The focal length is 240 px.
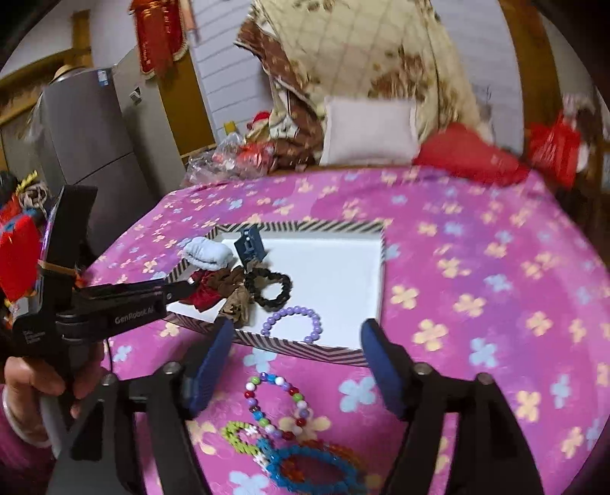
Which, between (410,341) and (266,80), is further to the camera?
(266,80)

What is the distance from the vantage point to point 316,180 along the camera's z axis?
0.66 meters

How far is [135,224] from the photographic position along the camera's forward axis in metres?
0.73

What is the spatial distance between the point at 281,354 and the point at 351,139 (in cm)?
86.1

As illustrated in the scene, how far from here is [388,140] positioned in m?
0.76

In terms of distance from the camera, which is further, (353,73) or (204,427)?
(353,73)

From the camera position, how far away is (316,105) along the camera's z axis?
0.89 metres

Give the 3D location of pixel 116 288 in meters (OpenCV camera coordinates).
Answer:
(-0.177, 0.028, 0.181)

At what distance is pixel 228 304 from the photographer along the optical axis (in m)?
0.27

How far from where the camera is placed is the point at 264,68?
765 mm

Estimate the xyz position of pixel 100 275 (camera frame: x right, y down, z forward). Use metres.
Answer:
(-0.587, 0.044, 0.526)

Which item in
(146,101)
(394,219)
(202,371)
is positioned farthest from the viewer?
(146,101)

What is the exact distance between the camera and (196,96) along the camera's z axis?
1.06 metres

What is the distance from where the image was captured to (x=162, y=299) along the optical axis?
14.6 cm

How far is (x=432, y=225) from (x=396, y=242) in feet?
0.31

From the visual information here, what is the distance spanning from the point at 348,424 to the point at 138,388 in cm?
17.9

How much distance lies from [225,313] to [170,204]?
68.4 cm
